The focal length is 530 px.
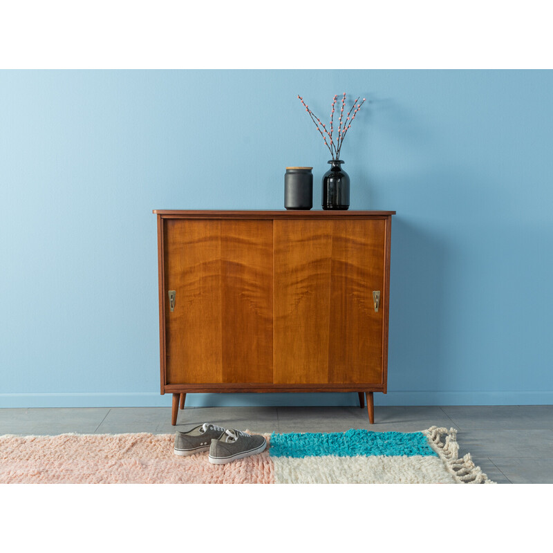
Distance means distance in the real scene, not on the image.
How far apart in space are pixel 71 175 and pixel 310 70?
1290 millimetres

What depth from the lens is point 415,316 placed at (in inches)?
106

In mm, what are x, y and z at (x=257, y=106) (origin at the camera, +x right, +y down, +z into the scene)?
(-94, -841, 2600)

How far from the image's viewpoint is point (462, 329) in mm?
2723

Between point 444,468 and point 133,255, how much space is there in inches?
67.8

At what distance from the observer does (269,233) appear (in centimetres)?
228

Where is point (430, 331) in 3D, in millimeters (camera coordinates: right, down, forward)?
(797, 283, 2717)

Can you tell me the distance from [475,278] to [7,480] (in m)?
2.26

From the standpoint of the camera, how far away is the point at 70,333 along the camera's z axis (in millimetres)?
2680

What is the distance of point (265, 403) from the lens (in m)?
2.70

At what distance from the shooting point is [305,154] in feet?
8.63

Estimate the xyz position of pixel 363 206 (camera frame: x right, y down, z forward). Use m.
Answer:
(0.44, -0.35, 2.66)

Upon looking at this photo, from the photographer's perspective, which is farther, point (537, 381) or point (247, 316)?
point (537, 381)

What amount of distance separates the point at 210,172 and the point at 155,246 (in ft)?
1.51

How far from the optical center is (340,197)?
244cm

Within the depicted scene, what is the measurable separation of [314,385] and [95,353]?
3.77ft

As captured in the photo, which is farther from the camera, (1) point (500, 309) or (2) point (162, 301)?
(1) point (500, 309)

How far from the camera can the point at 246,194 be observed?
8.65 ft

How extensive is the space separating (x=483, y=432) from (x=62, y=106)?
2.52m

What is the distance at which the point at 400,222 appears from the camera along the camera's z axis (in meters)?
2.68
